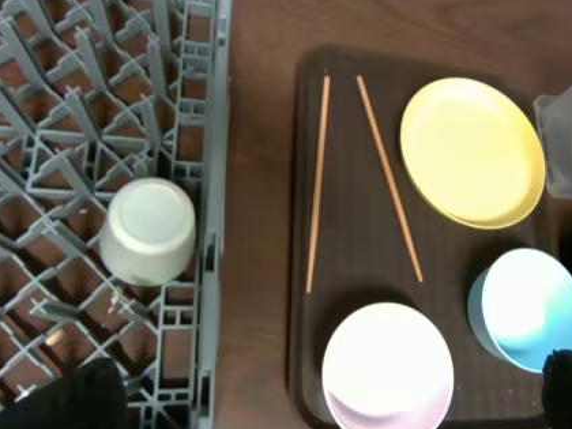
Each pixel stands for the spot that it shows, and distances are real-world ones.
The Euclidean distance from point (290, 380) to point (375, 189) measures 0.21 m.
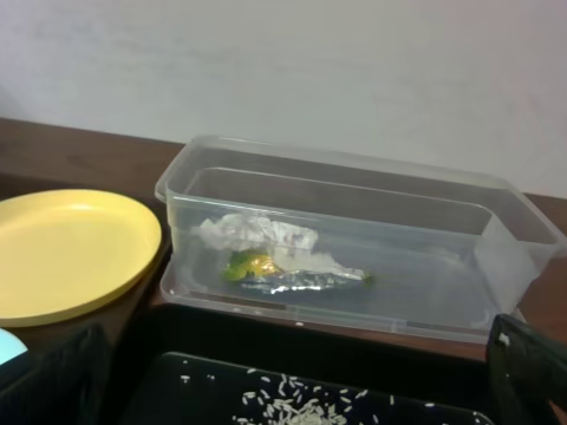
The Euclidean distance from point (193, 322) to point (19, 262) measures 0.19 m.
